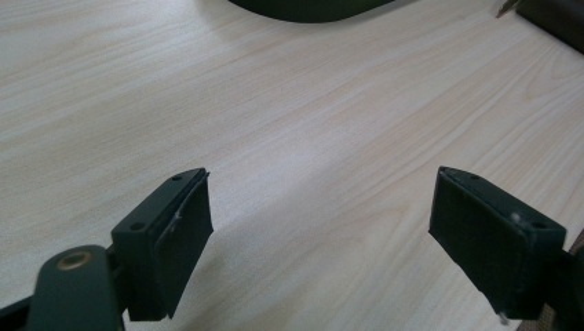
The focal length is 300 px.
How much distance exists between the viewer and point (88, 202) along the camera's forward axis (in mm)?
124

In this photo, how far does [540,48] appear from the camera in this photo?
23.8 cm

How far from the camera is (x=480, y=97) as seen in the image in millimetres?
198

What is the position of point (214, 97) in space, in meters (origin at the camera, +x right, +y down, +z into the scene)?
(-0.041, -0.036, 0.158)

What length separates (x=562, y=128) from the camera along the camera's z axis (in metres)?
0.200

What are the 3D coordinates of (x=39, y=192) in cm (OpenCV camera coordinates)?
(-10.4, 1.1, 12.1)

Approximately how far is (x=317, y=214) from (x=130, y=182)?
0.278ft

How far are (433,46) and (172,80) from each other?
17.8cm

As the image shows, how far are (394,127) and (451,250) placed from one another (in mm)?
97

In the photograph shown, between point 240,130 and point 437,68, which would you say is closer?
point 240,130

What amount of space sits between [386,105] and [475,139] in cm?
5.9

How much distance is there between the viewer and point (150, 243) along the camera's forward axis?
64 millimetres

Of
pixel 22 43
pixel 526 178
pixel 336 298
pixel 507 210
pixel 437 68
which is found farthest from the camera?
pixel 437 68

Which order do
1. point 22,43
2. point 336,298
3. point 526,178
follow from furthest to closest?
point 526,178
point 22,43
point 336,298

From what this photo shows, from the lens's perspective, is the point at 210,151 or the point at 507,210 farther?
the point at 210,151

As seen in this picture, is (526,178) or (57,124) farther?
(526,178)

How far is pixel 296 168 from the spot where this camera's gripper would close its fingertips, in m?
0.036

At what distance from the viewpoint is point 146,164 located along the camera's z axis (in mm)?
135

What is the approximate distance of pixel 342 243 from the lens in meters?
0.136

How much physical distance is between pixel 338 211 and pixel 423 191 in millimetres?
50

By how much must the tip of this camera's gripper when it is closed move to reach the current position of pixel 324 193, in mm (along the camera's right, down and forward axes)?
(6, 6, 32)

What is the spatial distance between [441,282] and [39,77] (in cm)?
21.4

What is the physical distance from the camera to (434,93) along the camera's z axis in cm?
19.2

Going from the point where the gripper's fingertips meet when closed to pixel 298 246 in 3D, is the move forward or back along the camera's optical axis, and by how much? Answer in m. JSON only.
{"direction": "forward", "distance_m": 0.018}

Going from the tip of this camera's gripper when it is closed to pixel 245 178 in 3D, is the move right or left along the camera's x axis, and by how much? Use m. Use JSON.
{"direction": "left", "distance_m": 0.031}

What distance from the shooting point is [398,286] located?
132 millimetres

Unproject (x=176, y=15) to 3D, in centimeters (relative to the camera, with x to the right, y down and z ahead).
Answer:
(-6.9, -9.0, 17.8)
